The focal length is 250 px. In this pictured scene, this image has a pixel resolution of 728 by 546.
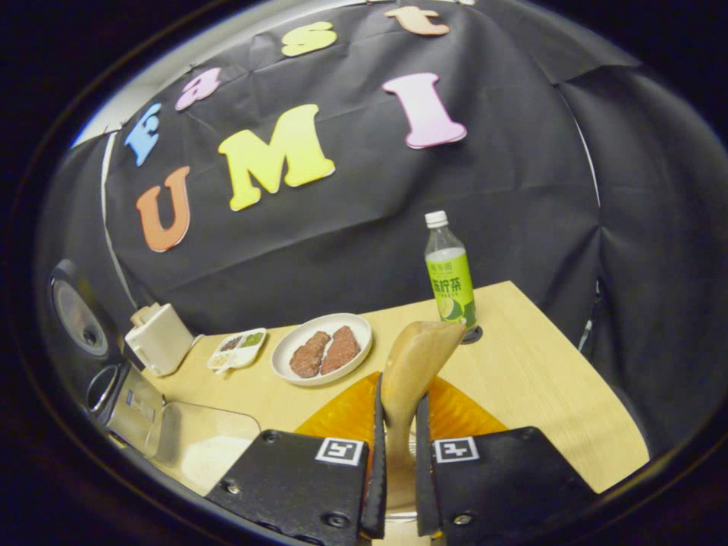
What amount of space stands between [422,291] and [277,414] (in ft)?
1.754

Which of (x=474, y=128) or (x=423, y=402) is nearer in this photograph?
(x=423, y=402)

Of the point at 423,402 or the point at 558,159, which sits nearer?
the point at 423,402

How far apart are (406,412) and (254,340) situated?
1.838 feet

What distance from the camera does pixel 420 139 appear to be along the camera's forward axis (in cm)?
54.5

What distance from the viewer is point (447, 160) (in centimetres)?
55.3

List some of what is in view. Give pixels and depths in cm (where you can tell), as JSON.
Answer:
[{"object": "compartment tray", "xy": [237, 349], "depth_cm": 52.9}, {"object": "plate", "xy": [323, 349], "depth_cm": 44.7}, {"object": "cooker", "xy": [126, 394]}, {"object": "bottle", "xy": [450, 274], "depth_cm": 33.2}, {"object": "white boxy container", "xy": [160, 339]}, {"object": "wooden spoon", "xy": [414, 364], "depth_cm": 10.0}]

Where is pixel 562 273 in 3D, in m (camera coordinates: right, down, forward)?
(0.605, -0.002, 0.565)

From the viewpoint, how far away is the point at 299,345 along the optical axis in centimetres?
48.1

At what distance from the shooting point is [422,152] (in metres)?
0.557

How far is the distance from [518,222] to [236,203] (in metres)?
0.846

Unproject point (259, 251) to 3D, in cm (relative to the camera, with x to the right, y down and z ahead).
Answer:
(-32.8, -7.6, 70.9)

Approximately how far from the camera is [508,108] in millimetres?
441

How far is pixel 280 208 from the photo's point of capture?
2.223ft

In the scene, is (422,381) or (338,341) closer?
(422,381)

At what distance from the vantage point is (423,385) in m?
0.099

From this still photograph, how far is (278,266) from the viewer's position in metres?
0.722

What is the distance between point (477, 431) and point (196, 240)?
3.061ft
